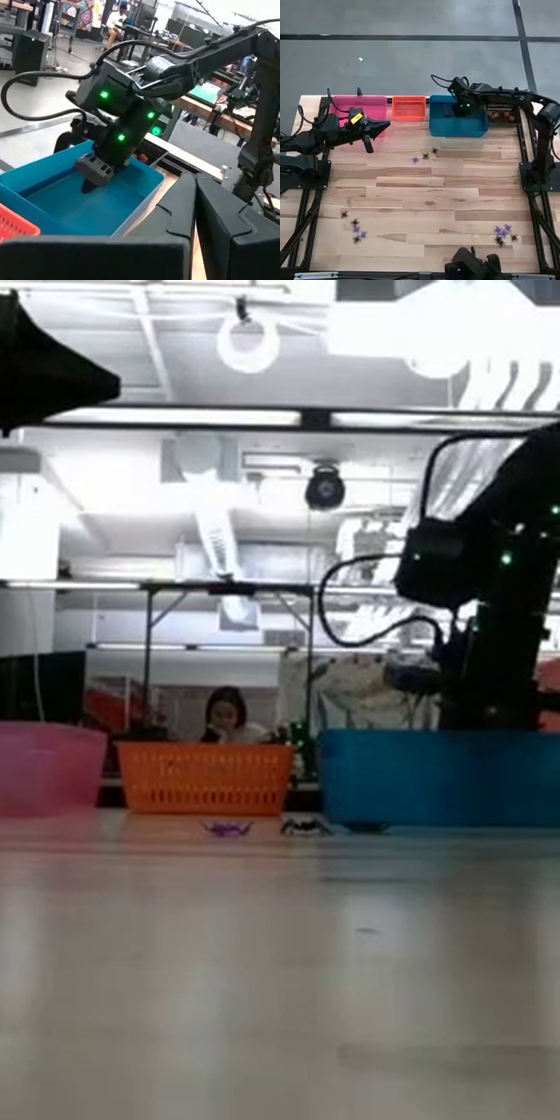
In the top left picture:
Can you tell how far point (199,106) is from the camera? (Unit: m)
1.679 metres
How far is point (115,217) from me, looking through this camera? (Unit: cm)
49.0 centimetres
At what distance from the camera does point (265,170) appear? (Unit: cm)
60.0 centimetres
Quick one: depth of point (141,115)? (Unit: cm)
41.6 centimetres
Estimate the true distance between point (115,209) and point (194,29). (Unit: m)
5.264 metres
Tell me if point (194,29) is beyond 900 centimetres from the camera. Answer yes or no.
No
